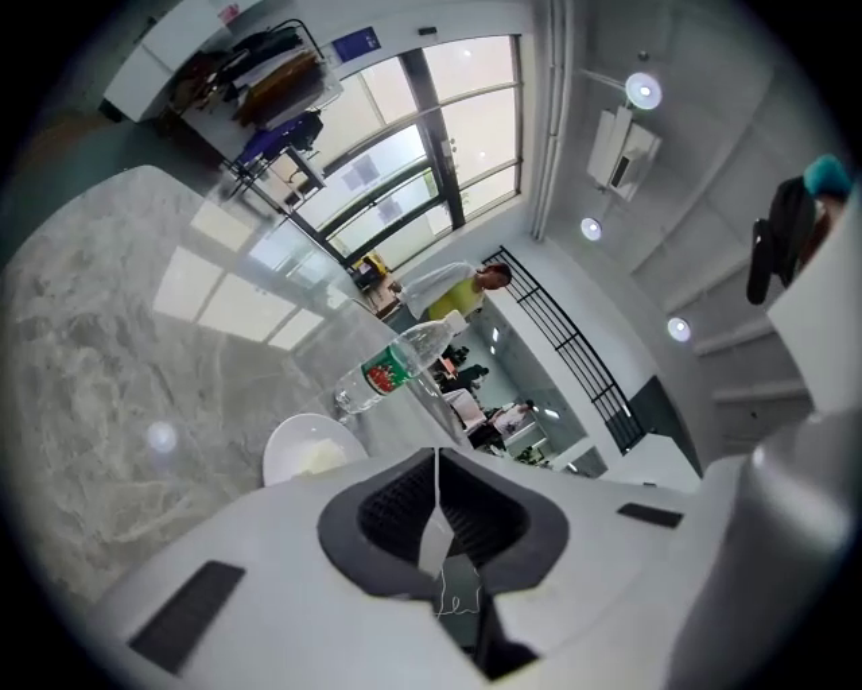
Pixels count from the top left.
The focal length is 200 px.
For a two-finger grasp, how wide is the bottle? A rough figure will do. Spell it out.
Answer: Sixty-one millimetres
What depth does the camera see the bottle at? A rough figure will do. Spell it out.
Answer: Three hundred one millimetres
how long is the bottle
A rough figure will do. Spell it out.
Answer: Two hundred forty-one millimetres
